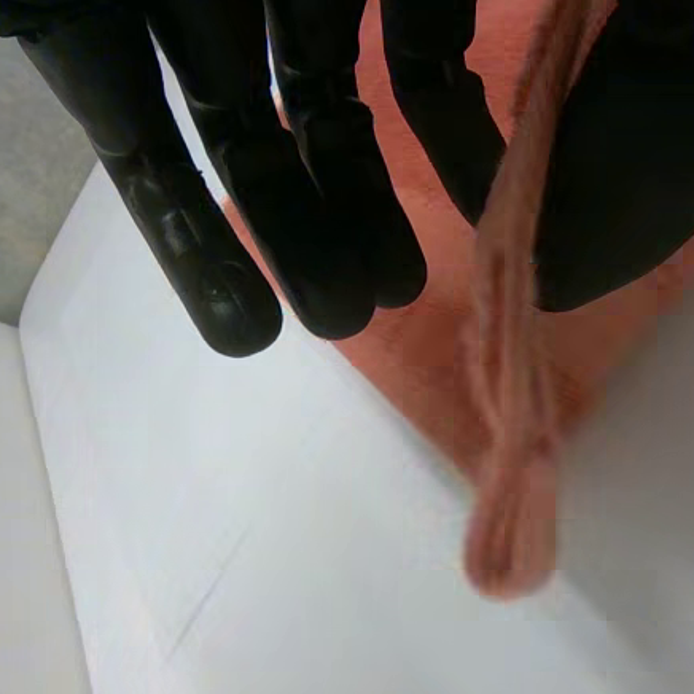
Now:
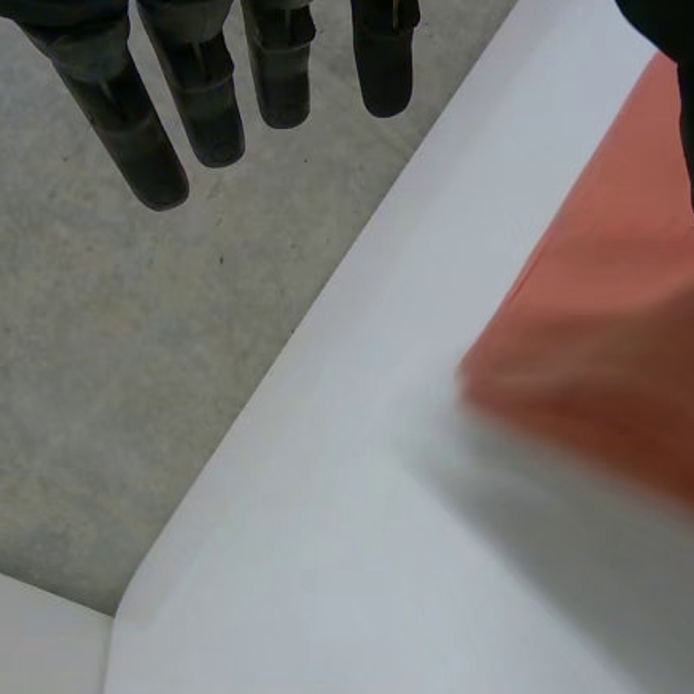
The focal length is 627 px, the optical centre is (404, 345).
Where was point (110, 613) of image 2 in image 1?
[14, 324]
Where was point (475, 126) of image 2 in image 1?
out of view
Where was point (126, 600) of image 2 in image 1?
[26, 313]
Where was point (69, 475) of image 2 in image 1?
out of view
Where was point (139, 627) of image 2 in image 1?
[48, 323]
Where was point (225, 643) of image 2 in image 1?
[137, 303]
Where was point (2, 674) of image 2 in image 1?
out of view
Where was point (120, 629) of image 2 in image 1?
[27, 331]
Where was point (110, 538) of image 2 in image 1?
out of view
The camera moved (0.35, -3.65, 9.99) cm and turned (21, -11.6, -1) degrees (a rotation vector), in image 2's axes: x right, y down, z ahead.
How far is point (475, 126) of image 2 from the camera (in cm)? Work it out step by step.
Match in image 1: out of view, so can't triangulate
Depth ≈ 55.0 cm
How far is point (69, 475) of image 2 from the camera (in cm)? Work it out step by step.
Match in image 1: out of view, so can't triangulate
Depth ≈ 60.1 cm
